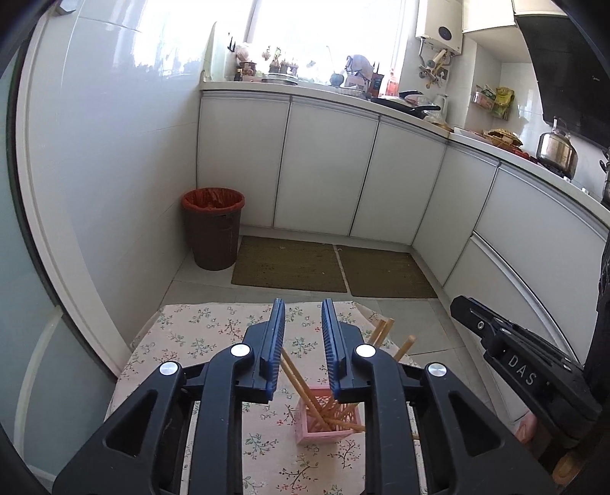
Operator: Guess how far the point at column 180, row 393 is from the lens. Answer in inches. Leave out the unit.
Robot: 2.4
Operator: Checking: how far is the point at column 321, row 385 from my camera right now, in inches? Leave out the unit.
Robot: 15.1
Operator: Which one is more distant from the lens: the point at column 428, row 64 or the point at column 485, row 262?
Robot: point at column 428, row 64
